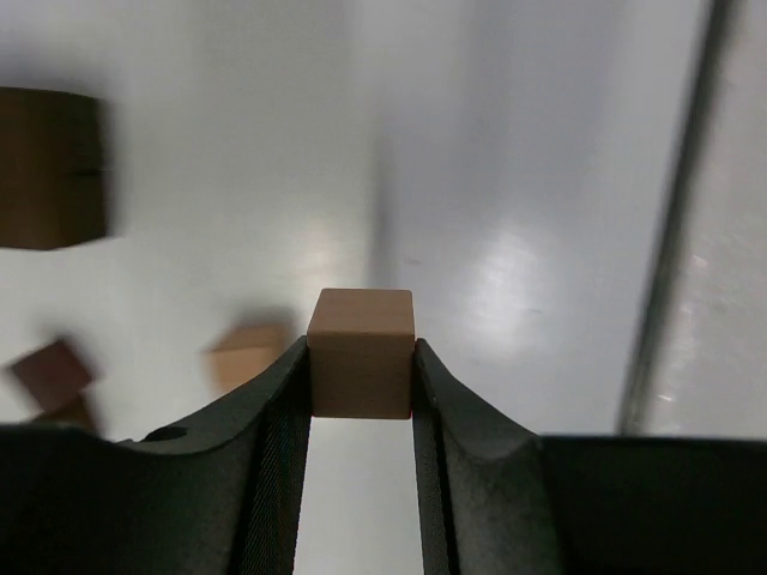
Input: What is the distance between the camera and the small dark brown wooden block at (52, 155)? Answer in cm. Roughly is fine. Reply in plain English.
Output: The range from the camera to the small dark brown wooden block at (52, 155) is 18 centimeters.
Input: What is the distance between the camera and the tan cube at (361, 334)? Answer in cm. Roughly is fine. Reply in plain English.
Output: The range from the camera to the tan cube at (361, 334) is 13 centimeters.
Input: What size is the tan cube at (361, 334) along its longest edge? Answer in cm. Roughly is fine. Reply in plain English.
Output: In the real world, the longest dimension of the tan cube at (361, 334) is about 4 centimeters.
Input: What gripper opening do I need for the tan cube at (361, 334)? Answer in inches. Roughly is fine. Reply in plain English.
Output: The physical width of the tan cube at (361, 334) comes out to 1 inch.
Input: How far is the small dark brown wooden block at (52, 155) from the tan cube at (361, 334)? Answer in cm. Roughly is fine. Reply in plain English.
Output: The straight-line distance between the small dark brown wooden block at (52, 155) and the tan cube at (361, 334) is 15 centimeters.
